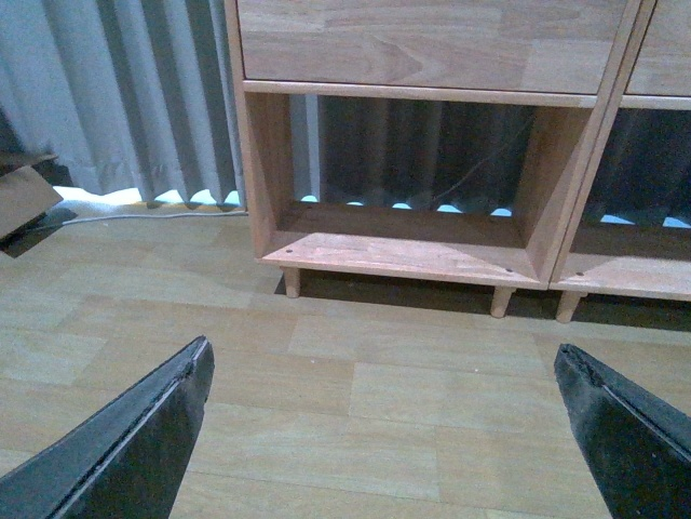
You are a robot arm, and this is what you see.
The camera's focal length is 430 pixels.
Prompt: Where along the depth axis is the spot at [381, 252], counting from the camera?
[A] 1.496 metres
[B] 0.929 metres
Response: B

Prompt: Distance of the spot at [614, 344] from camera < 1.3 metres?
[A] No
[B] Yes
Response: B

